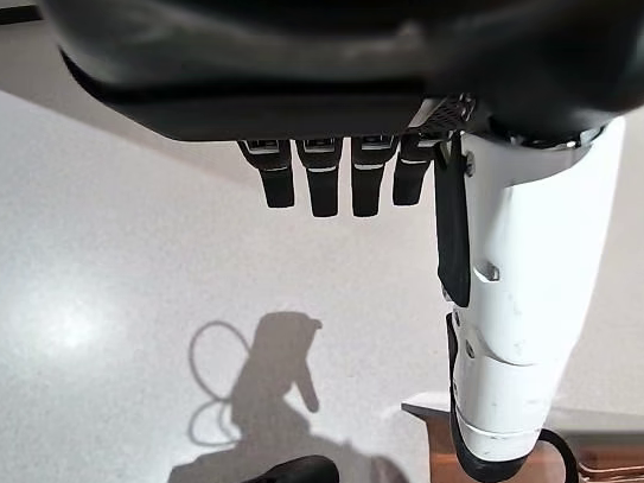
Input: From where this photo was taken, how far away is the point at (55, 64)?
Output: roughly 34.5 inches
Input: Can you tell me whether the point at (610, 329) or the point at (352, 398) is closer to the camera?
Output: the point at (352, 398)
Input: From the point at (611, 291), how far is the point at (55, 64)?
Output: roughly 52.7 inches
Input: distance camera the point at (611, 291)
Output: roughly 32.8 inches
Input: How far is the point at (69, 419) from where the picture was taken?
Output: roughly 22.6 inches
